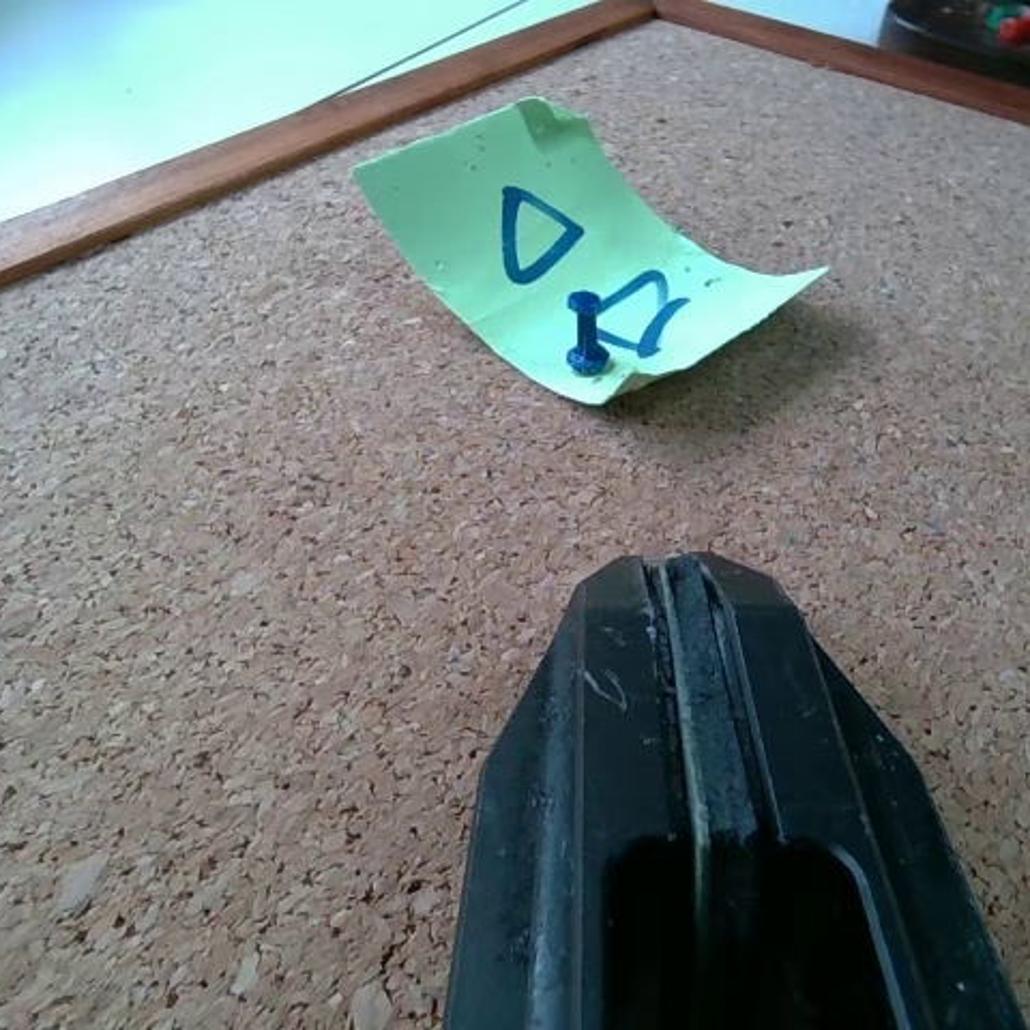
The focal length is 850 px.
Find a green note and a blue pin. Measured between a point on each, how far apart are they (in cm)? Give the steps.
Green note: pixel (567, 267), depth: about 16.1 cm
Blue pin: pixel (584, 340), depth: about 14.2 cm
Difference in the image plane: about 1.9 cm
Depth difference = 16.1 - 14.2 = 1.9 cm
Total distance = sqrt(difference in the image plane^2 + depth difference^2) = sqrt(1.9^2 + 1.9^2) = 2.7 cm
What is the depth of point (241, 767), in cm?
9.5
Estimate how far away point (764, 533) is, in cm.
12.1
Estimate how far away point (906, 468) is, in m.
0.131
